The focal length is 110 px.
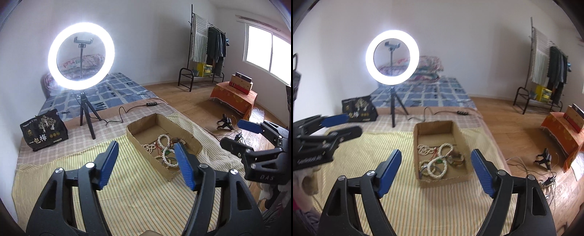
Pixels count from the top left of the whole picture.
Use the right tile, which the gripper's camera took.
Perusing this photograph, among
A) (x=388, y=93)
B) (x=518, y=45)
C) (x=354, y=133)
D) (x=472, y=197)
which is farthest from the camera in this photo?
(x=518, y=45)

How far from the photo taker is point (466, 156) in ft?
1.17

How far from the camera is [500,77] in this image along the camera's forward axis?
5.240 ft

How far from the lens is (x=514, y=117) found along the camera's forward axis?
1.29 meters

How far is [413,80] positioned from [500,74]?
4.691 feet

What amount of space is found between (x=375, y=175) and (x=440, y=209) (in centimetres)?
25.7

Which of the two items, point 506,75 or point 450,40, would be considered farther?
point 506,75

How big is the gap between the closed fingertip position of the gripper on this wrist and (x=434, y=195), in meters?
0.23

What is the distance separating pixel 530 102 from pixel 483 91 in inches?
45.85

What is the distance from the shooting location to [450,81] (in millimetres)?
1370

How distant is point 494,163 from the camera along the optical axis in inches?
14.03

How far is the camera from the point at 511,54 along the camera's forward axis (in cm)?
133.0

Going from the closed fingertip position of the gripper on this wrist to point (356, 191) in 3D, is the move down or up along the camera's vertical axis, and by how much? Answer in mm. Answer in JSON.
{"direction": "down", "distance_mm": 20}

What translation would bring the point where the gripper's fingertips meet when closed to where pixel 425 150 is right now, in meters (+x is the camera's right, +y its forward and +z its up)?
(-0.040, 0.280, -0.074)

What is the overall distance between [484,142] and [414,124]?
0.35m

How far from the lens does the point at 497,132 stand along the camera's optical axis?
3.379 feet

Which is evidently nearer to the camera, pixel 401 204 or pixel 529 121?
pixel 401 204

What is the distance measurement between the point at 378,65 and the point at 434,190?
4.731 feet

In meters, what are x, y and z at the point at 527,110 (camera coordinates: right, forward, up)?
(1.615, 1.485, 0.179)

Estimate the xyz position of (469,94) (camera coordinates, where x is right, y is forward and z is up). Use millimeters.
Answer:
(565, 1811, 447)

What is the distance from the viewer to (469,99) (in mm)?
911

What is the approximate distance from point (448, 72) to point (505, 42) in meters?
1.16

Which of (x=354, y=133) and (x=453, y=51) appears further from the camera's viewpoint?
(x=453, y=51)

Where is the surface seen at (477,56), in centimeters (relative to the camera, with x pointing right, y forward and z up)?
(64.1, 143.6, 99.1)

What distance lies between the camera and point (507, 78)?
159.0 centimetres

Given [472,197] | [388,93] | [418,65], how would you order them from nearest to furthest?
[472,197]
[388,93]
[418,65]

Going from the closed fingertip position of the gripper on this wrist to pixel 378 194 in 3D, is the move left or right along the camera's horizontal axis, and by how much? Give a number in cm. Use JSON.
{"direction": "left", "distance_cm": 4.5}
